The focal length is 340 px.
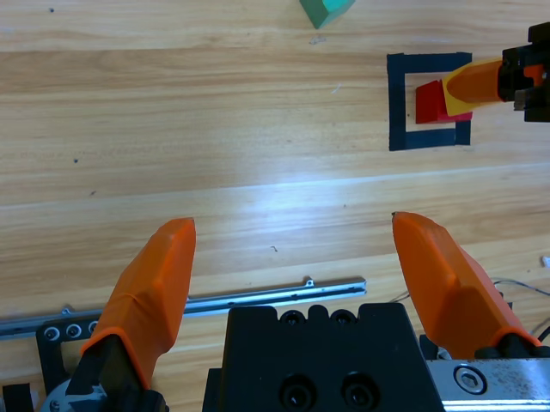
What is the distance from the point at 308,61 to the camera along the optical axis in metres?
0.349

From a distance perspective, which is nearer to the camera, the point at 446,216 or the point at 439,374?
the point at 439,374

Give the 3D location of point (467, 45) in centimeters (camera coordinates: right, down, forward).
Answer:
(21.6, -18.2, 37.4)

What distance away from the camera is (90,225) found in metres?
0.334

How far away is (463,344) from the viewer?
0.094 metres

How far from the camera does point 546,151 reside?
0.408m

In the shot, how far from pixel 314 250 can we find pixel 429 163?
0.543 feet

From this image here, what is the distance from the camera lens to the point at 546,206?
41.9 cm

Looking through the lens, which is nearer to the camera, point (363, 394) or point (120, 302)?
point (363, 394)

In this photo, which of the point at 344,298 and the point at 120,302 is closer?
the point at 120,302

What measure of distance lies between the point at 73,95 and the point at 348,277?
34.0 centimetres

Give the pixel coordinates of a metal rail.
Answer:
(259, 299)

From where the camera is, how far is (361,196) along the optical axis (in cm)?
37.7

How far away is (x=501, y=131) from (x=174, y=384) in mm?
475

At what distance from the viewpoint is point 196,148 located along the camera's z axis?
0.342 m

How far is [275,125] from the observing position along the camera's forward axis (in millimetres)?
352

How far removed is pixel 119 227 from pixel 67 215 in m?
0.050

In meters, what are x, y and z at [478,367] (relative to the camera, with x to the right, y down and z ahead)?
(0.042, 0.033, 0.069)

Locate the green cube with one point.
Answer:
[326, 11]
